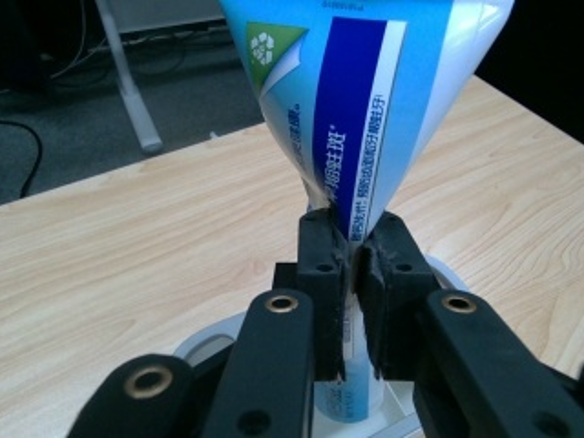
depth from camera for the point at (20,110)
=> 58.8 in
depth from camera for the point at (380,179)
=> 3.3 in
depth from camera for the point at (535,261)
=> 13.7 in
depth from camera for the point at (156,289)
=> 12.7 in
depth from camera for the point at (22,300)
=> 12.4 in
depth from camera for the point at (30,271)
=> 13.1 in
